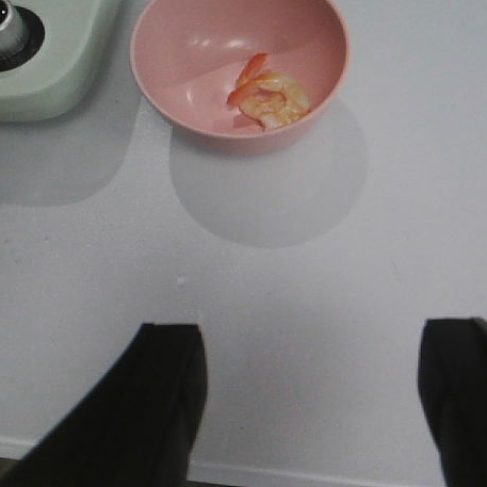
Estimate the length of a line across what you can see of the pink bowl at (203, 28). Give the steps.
Physical size ~ 12.8 cm
Opposite edges: (131, 63), (346, 63)
Apparent size = 346 - 131 = 215 px
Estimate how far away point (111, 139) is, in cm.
36.1
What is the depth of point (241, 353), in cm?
30.9
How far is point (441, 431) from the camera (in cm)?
9.8
